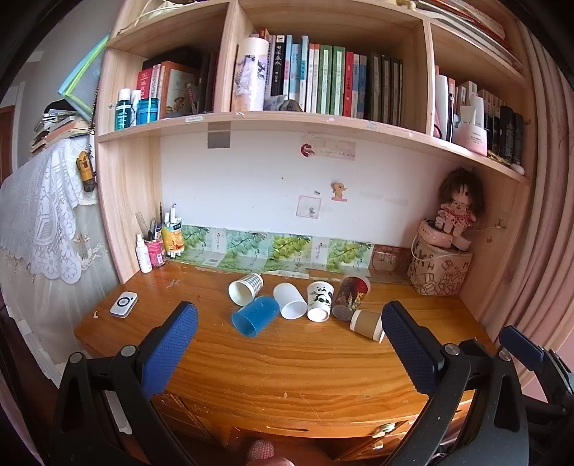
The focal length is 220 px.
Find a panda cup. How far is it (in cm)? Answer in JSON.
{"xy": [320, 300], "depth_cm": 51.1}
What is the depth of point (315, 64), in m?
0.40
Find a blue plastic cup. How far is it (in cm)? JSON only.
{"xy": [255, 315], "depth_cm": 45.4}
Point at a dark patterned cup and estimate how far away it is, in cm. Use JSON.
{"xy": [351, 298], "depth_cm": 51.6}
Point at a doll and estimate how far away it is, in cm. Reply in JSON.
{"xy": [457, 213], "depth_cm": 54.3}
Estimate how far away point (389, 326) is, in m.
0.10
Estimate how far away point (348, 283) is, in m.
0.56
